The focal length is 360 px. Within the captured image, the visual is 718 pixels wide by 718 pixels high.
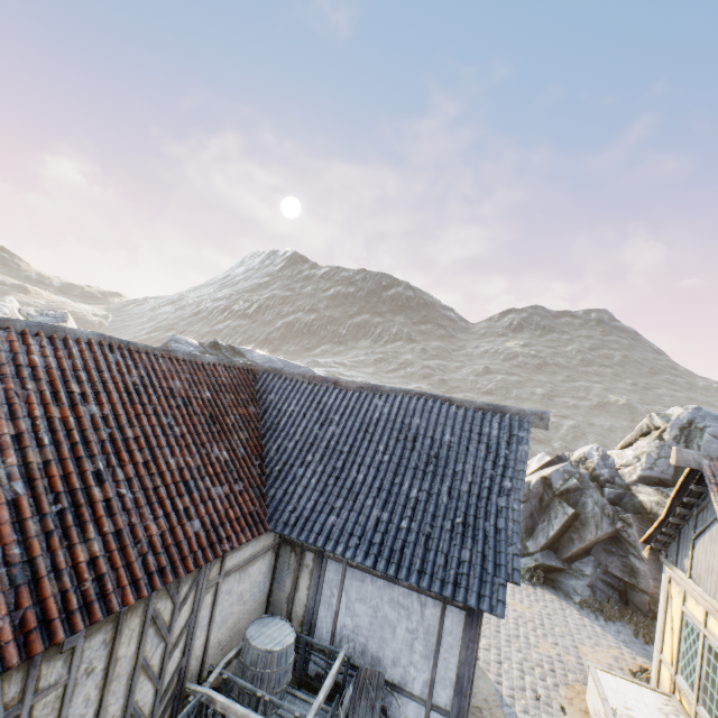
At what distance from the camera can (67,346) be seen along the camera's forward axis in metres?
5.80

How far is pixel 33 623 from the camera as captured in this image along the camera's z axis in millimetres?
3473

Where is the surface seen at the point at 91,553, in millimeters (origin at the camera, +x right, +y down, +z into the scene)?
(-3179, 2313, 4266)

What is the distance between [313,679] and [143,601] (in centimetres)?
446

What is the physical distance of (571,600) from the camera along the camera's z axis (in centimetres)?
1237

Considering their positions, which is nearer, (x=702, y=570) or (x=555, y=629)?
(x=702, y=570)

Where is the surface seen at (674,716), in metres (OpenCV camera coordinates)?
(6.16, 6.97, 7.00)

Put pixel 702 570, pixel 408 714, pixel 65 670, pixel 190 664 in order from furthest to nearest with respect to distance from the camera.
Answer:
pixel 702 570
pixel 408 714
pixel 190 664
pixel 65 670

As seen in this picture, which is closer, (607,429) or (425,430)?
(425,430)

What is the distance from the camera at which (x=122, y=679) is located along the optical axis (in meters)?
4.52

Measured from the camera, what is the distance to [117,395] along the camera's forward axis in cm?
600

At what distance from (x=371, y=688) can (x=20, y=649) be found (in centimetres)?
552

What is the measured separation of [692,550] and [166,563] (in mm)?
10445

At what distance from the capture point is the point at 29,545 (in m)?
3.84

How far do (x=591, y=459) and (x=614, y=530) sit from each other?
10.4 feet

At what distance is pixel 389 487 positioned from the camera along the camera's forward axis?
715 centimetres

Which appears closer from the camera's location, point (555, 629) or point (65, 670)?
point (65, 670)

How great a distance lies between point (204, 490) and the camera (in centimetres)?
625

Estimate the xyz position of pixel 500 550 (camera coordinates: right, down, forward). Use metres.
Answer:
(2.37, 3.19, 5.99)

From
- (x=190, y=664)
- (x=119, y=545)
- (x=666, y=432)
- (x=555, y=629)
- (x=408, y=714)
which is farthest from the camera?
(x=666, y=432)

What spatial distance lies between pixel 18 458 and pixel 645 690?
1211 cm

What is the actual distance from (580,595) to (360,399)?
1106 centimetres

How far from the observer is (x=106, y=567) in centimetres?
431
